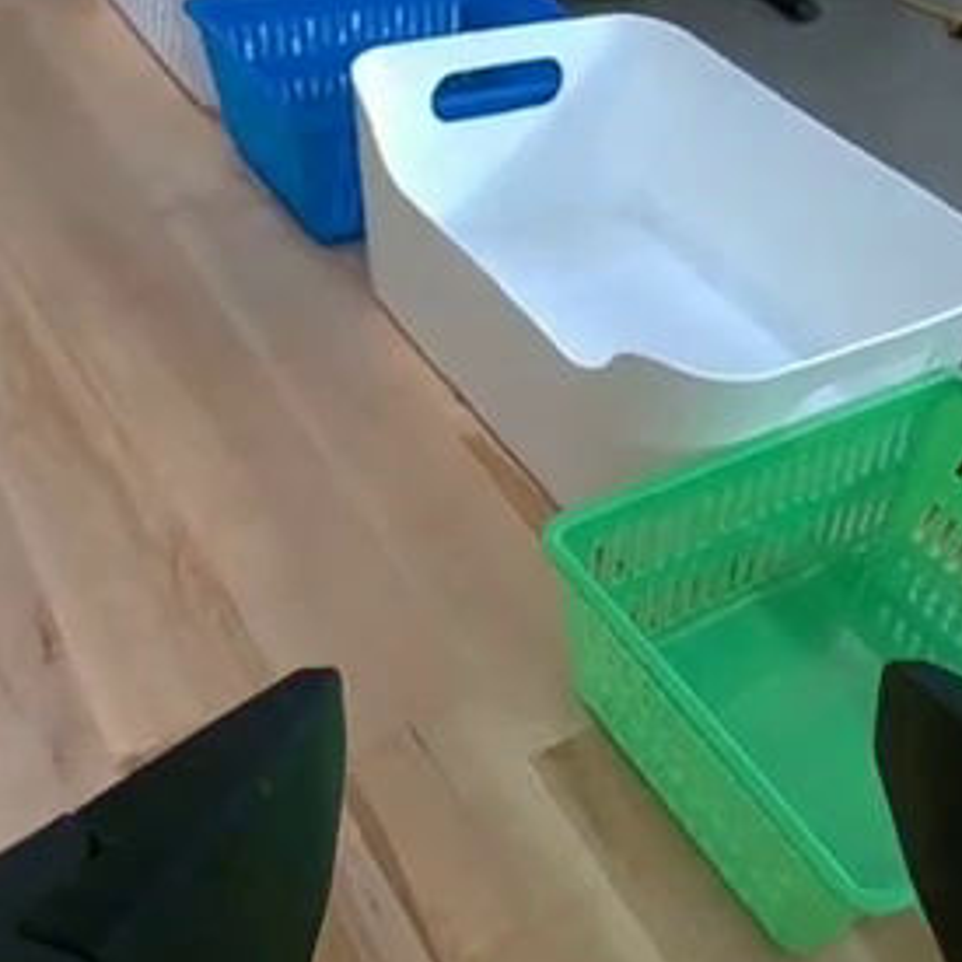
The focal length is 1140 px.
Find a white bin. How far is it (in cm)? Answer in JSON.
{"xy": [666, 271], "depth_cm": 45.2}
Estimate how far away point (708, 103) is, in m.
0.420
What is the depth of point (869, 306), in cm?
39.1
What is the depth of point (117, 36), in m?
0.550
